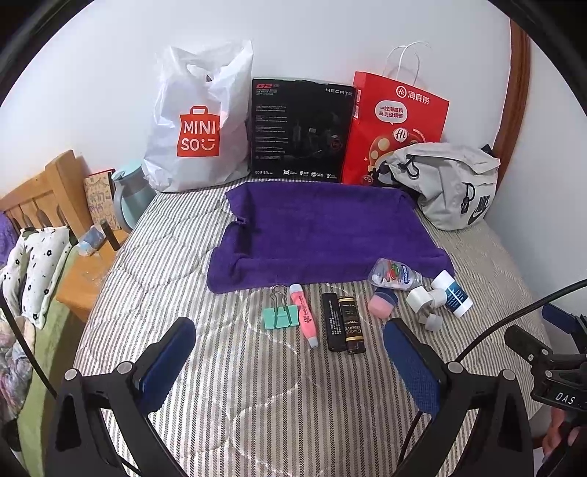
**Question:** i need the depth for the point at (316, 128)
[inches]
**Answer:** 16.5 in

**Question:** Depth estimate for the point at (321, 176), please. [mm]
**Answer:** 503 mm

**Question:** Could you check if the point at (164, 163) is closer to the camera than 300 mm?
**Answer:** no

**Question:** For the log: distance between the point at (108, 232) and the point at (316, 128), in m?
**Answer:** 0.636 m

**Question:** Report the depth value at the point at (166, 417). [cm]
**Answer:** 16.9 cm

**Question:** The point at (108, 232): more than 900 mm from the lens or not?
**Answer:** no

